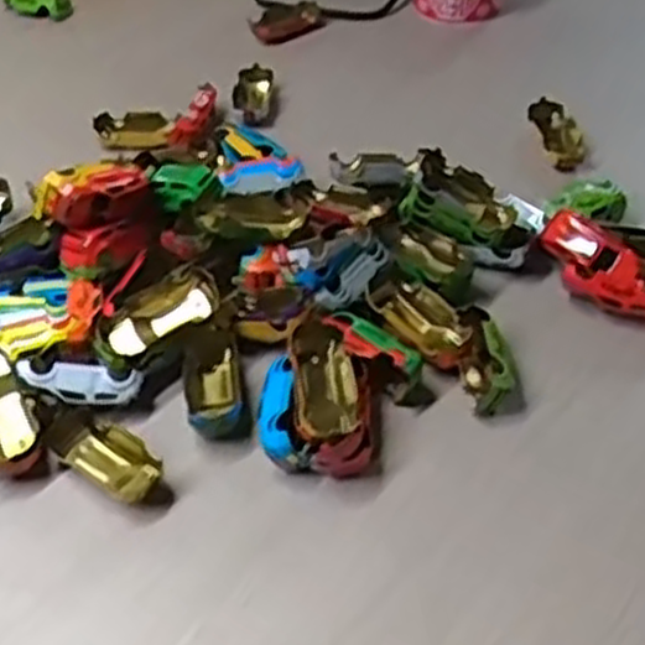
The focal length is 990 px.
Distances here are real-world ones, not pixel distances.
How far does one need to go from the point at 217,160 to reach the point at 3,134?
204 mm

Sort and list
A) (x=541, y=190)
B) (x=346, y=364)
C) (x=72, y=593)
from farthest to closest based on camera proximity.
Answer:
(x=541, y=190) → (x=346, y=364) → (x=72, y=593)

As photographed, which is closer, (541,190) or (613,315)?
(613,315)

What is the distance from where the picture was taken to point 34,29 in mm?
843

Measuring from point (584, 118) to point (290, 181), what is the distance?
0.788 ft

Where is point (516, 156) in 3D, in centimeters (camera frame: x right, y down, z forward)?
(13.3, -11.3, 66.7)

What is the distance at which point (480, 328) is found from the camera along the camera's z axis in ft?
1.736

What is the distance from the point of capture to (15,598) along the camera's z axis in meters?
0.448

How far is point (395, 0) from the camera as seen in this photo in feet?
2.707

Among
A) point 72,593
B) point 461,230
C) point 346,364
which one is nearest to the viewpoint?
point 72,593

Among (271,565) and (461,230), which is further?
(461,230)

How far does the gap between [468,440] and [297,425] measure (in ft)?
0.290

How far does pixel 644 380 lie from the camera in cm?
53.0

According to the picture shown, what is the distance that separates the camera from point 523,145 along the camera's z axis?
661mm

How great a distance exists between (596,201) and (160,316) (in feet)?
0.865

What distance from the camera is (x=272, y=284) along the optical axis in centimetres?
56.9

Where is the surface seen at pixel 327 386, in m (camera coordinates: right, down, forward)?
(0.003, 0.033, 0.508)

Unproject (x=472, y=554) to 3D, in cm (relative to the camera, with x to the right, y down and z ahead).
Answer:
(6.8, 10.5, 45.2)

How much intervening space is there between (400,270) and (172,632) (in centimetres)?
24.1

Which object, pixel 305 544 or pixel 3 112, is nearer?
pixel 305 544

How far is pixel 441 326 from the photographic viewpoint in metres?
0.547

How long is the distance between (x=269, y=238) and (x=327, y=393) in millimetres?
110

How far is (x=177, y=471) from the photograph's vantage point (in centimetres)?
49.9
